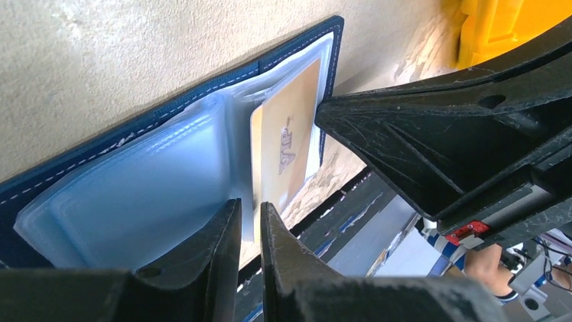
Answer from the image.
In this photo, with respect to the pale tan card near x=284, y=116, does the card holder near x=90, y=238 appear left or right?
[1] right
[2] left
Answer:
[2] left
If the robot picked up the card holder near x=90, y=238, which way would it have to carry it in the image to reach the pale tan card near x=284, y=116, down or up?
[1] down
[2] up
Answer:
[2] up
If the gripper were moved 72 mm forward, would its fingertips pass beyond the pale tan card near x=284, y=116?
[1] No
[2] Yes
Answer:
[2] Yes
